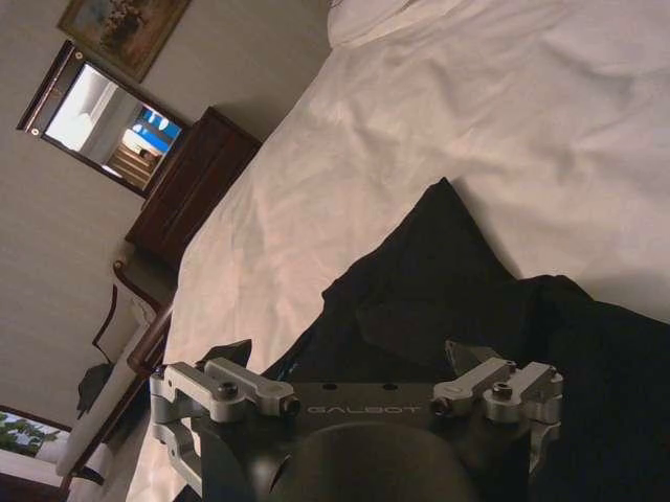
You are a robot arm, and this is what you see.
(1) Depth-wise, which is further back, the spot at 59,22 or the black fabric at 440,271?
Options: the spot at 59,22 | the black fabric at 440,271
Solution: the spot at 59,22
(2) Depth-wise, which is further back, the spot at 551,53 or the spot at 120,389?
Options: the spot at 120,389 | the spot at 551,53
Solution: the spot at 120,389
(3) Depth-wise, which is further back, the spot at 18,41 or the spot at 626,178?
Options: the spot at 18,41 | the spot at 626,178
Solution: the spot at 18,41
(4) Depth-wise, which is further back, the spot at 197,153 or the spot at 437,325?
Options: the spot at 437,325 | the spot at 197,153
Solution: the spot at 197,153
